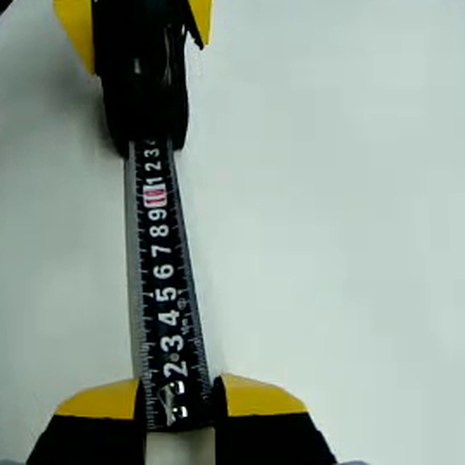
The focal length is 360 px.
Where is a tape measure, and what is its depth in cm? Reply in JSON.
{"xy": [174, 378], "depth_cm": 11.2}
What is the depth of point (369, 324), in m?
0.14
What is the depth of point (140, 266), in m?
0.14
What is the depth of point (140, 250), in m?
0.15
